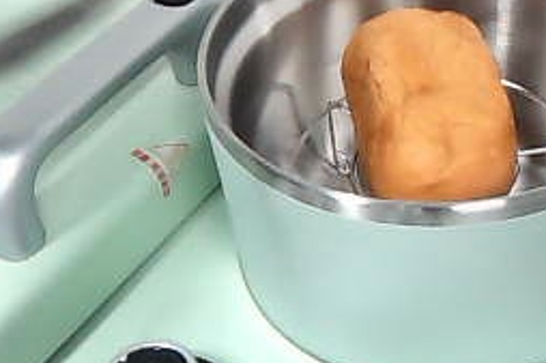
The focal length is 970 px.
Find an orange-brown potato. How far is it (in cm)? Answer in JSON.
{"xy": [428, 102], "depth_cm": 30.6}
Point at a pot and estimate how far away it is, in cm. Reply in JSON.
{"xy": [452, 265], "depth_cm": 28.5}
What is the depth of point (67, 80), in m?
0.34
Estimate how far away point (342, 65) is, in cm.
34.5
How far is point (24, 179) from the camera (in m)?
0.33
